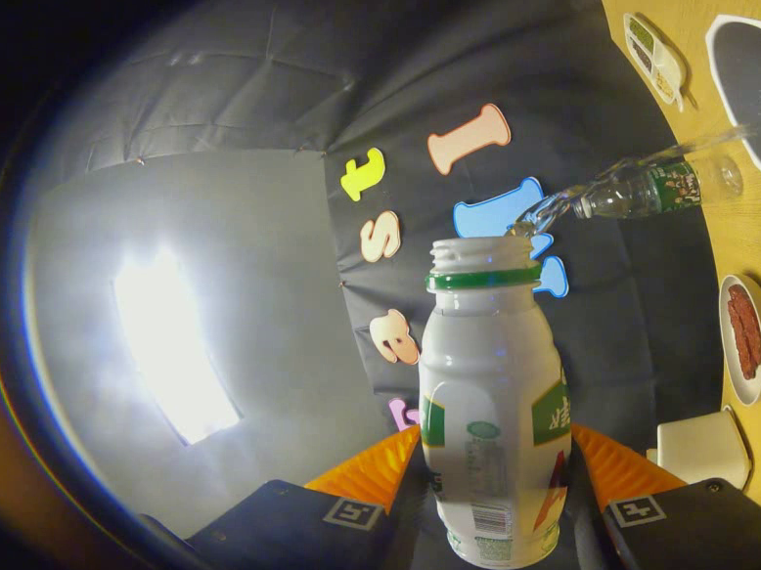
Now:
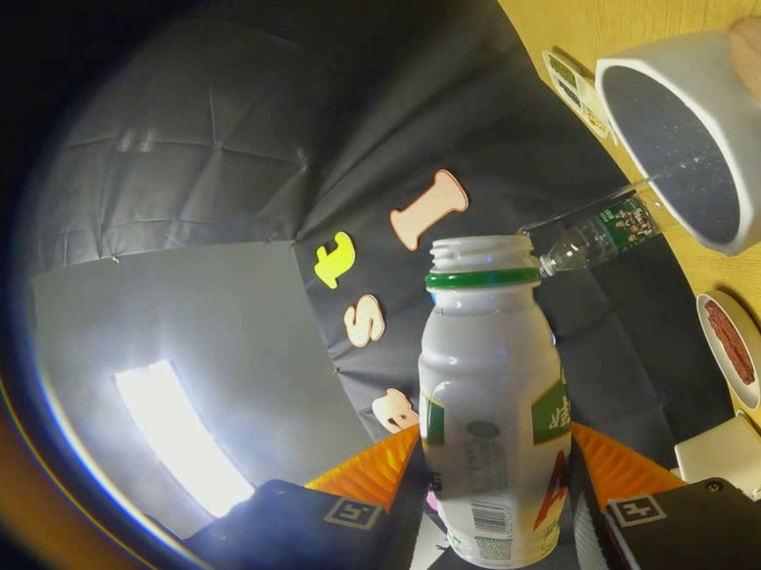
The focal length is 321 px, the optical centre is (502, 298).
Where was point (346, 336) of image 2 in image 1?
[359, 250]
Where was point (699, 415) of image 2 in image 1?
[688, 400]
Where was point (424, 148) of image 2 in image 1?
[476, 82]
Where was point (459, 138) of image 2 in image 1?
[514, 78]
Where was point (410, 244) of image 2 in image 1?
[442, 168]
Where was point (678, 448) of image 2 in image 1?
[660, 428]
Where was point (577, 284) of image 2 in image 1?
[604, 239]
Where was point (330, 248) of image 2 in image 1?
[360, 162]
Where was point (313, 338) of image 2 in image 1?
[325, 249]
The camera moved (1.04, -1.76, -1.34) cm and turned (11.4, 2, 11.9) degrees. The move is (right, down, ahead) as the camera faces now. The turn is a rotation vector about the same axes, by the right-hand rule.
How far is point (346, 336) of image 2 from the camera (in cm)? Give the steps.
Same point in image 1: (359, 250)
Lens distortion: too large to triangulate
Depth: about 114.0 cm
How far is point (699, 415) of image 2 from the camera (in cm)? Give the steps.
Same point in image 1: (688, 400)
Lens distortion: too large to triangulate
Depth: about 64.3 cm
